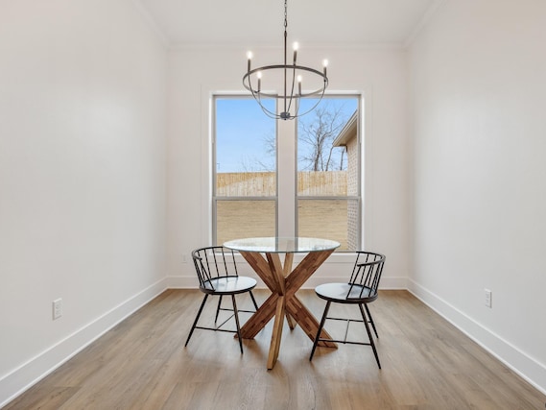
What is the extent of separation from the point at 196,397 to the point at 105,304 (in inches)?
55.8

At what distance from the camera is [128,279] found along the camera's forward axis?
330cm

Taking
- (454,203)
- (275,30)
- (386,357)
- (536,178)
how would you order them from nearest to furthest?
(536,178) < (386,357) < (454,203) < (275,30)

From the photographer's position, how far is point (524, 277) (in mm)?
2086

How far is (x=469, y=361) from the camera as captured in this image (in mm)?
2251

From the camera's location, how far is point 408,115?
4147mm

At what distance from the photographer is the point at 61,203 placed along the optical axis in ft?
7.74

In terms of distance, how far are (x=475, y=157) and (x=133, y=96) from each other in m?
3.19

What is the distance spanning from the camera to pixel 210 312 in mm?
3268

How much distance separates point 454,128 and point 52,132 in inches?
126

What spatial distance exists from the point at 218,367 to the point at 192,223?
7.59ft

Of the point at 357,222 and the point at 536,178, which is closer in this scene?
the point at 536,178

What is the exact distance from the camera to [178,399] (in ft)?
6.12

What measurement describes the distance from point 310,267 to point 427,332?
1237 millimetres

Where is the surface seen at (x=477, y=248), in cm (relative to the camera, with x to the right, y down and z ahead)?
(163, 34, 262)

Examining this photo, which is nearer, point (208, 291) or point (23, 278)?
point (23, 278)

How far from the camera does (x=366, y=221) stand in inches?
166

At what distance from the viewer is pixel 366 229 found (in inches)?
166

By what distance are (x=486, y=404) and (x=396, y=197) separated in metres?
2.73

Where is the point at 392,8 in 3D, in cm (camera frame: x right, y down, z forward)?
(125, -205, 345)

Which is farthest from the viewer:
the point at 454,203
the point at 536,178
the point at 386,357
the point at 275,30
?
the point at 275,30

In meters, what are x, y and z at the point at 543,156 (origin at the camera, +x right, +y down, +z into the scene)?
(1.60, -0.28, 1.92)

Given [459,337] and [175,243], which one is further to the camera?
[175,243]
